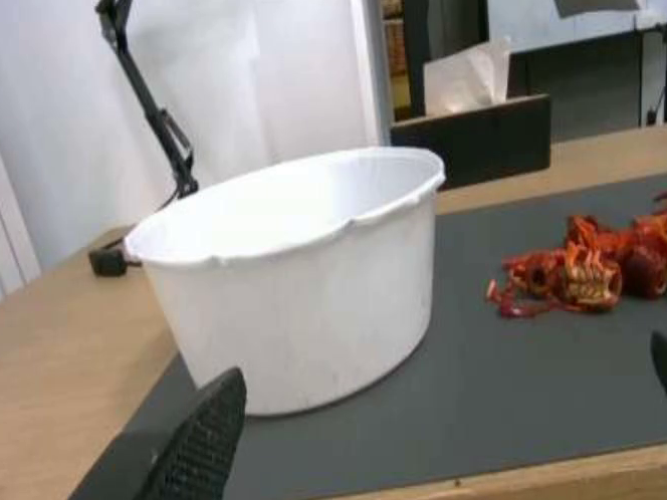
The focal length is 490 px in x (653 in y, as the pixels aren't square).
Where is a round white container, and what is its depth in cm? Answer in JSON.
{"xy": [295, 269], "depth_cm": 27.2}
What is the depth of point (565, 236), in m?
0.487
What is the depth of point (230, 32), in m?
0.803
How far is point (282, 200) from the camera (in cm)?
46.9
